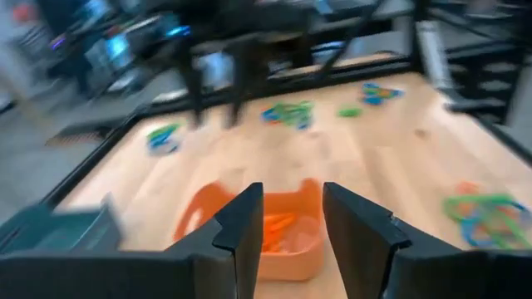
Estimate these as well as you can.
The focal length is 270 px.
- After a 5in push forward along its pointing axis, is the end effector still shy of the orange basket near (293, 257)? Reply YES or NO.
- NO.
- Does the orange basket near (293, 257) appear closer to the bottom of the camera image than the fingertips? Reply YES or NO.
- YES.
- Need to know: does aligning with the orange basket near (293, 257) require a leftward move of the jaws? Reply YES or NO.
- NO.
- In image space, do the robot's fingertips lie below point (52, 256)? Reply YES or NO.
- NO.
